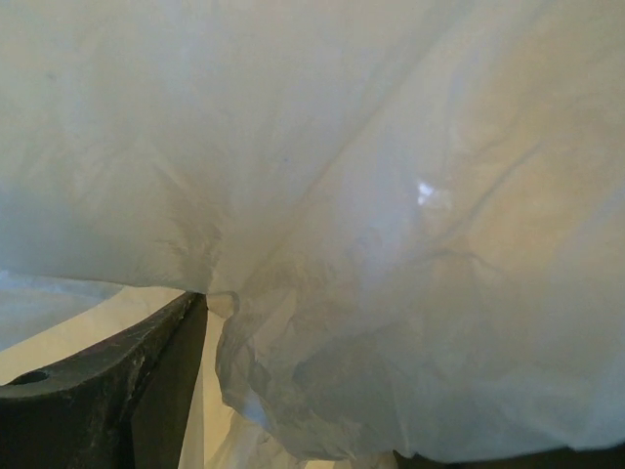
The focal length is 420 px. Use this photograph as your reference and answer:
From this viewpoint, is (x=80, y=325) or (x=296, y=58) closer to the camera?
(x=296, y=58)

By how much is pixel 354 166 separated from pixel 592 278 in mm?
87

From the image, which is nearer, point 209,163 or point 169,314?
point 169,314

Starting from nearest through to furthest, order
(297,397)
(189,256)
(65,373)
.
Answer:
(65,373) → (297,397) → (189,256)

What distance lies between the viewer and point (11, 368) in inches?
6.40

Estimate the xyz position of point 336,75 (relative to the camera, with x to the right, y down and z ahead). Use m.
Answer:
(0.008, -0.054, 0.144)

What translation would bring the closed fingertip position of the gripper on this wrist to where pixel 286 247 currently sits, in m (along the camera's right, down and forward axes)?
(0.000, -0.017, 0.001)

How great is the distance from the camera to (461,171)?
0.479ft

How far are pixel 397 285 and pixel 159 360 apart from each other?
0.08m

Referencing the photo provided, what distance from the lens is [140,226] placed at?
158 millimetres

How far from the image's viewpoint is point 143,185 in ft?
0.52

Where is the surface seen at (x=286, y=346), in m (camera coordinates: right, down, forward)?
(-0.009, 0.037, 0.139)

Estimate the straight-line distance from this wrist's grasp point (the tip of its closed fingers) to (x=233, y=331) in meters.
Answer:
0.02

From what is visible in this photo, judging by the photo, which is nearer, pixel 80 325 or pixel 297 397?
pixel 297 397

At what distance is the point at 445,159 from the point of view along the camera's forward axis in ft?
0.48

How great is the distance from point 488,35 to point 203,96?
0.10 metres

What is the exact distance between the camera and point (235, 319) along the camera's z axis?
146 millimetres

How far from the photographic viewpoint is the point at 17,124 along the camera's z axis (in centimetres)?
16.4

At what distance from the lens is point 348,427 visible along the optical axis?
0.428 ft

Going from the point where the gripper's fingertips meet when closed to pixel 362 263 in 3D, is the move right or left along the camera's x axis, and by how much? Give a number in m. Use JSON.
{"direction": "right", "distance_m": 0.026}

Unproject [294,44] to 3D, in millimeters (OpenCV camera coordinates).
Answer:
(-6, -65, 143)

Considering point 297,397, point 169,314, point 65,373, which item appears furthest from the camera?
point 297,397

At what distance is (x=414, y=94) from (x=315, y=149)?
39mm

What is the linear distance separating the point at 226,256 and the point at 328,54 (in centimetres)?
7.9

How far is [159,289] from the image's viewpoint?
16.1 centimetres

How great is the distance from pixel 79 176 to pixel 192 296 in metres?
0.07

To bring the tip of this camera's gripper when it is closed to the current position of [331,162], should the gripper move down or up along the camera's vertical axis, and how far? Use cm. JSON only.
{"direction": "up", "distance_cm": 4.7}
